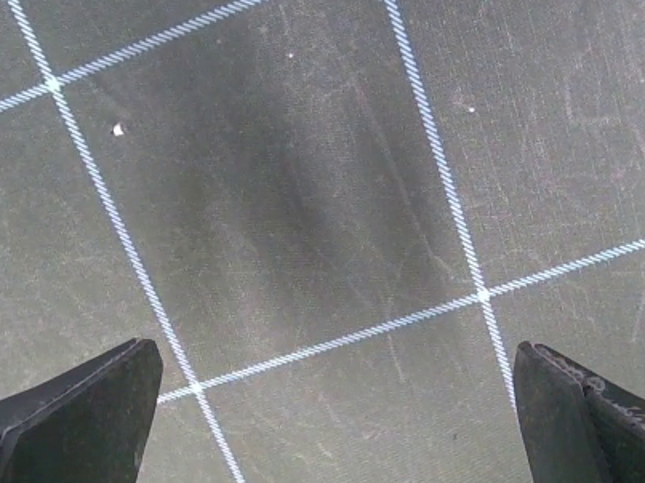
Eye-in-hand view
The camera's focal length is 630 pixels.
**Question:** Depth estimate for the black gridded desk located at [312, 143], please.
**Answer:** 19.6 centimeters

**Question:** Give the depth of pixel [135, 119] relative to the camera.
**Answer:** 19.8 centimeters

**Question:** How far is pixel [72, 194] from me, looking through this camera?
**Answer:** 20.6 centimeters

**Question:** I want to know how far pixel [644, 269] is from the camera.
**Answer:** 19.7 centimeters

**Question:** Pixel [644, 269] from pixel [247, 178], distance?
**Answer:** 13.0 centimeters

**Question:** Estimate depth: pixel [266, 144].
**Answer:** 19.7 centimeters

